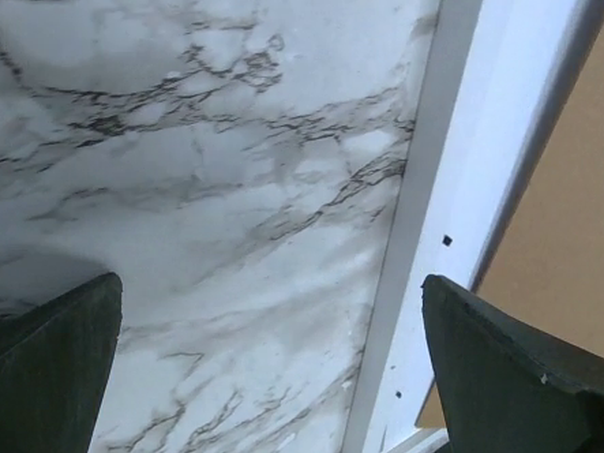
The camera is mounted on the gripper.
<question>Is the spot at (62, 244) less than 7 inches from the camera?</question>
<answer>Yes.</answer>
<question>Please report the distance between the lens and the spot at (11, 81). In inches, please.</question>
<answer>About 4.2 inches.</answer>
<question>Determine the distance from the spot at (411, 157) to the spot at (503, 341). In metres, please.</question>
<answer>About 0.110 metres.</answer>
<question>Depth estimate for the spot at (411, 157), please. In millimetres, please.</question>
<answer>About 196 millimetres.</answer>
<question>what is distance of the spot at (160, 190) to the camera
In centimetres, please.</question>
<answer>About 14.3 centimetres.</answer>
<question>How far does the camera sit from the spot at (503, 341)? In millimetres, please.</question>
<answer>About 95 millimetres.</answer>
